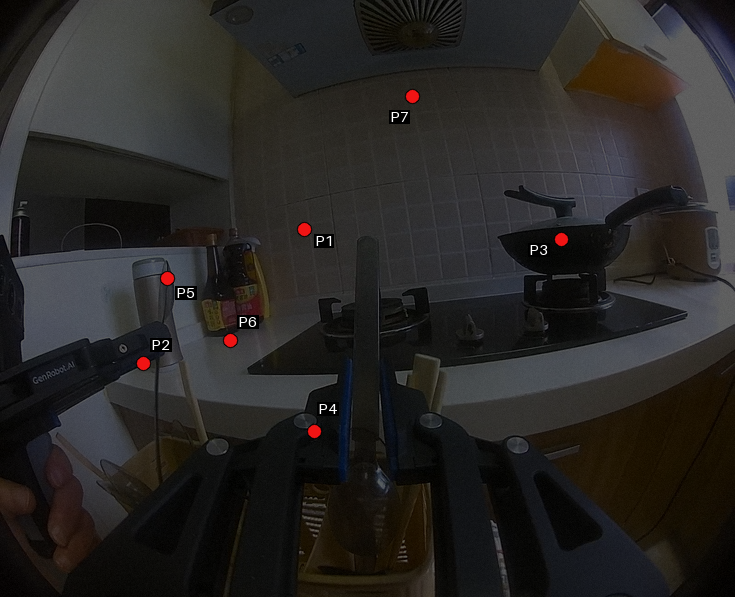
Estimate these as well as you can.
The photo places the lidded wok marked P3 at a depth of 38.7 cm.
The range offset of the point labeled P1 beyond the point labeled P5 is 43.5 cm.
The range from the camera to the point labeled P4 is 7.5 cm.
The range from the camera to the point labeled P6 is 61.6 cm.
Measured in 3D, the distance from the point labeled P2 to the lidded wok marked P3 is 54.9 cm.
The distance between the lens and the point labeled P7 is 72.6 cm.
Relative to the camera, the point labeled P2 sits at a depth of 13.2 cm.
